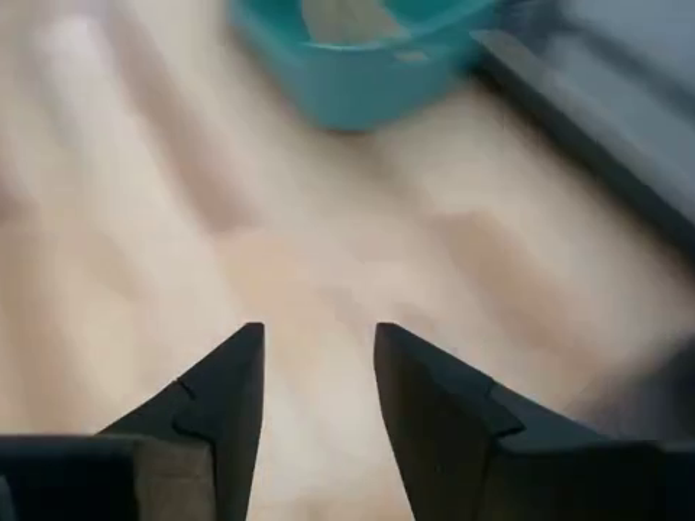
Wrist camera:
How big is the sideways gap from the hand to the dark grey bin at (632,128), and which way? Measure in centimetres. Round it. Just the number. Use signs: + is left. -23
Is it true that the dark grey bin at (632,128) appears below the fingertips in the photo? no
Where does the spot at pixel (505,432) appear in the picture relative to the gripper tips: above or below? below
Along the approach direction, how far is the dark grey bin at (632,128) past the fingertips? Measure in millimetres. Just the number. 234
